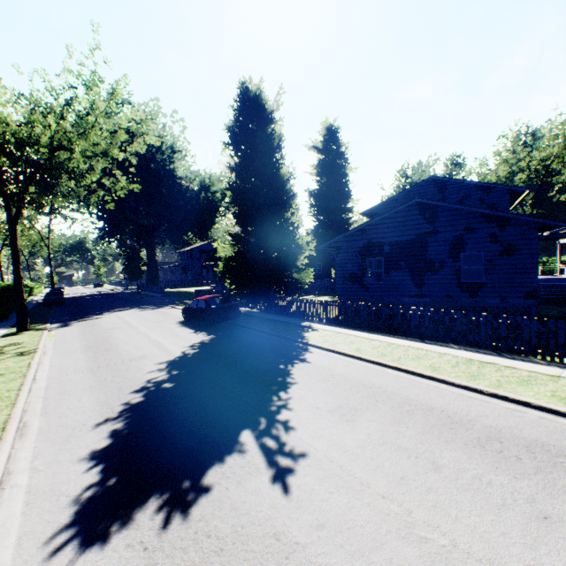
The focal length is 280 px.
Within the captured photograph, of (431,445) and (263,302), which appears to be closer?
(431,445)

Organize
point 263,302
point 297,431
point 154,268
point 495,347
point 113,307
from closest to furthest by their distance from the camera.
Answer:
point 297,431 → point 495,347 → point 263,302 → point 113,307 → point 154,268

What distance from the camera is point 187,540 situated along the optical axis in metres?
3.45

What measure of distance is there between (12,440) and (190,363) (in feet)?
16.0

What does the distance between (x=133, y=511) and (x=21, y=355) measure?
39.6 ft

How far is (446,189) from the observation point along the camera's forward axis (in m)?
23.8

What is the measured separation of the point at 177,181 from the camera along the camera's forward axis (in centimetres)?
4572

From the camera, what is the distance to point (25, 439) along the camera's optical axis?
582 centimetres

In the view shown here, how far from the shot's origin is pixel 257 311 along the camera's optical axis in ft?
67.2

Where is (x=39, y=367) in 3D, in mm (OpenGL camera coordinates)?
(-9094, -3152, -10562)

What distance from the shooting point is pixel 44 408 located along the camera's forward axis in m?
7.21

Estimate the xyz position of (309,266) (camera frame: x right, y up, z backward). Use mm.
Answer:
(3716, 2331, -40312)

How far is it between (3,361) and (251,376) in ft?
34.4

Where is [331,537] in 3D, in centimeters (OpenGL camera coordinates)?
(58, -305, -339)

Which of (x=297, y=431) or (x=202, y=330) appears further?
(x=202, y=330)

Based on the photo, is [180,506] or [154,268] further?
[154,268]

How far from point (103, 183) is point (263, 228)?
35787mm

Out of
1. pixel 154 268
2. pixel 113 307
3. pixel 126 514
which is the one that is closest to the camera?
pixel 126 514

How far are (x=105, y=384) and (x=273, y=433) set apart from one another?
5985 mm

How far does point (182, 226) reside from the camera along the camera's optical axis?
161 ft

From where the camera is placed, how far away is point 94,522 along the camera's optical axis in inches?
149

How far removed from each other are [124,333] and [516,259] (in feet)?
67.9

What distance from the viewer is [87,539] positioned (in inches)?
139
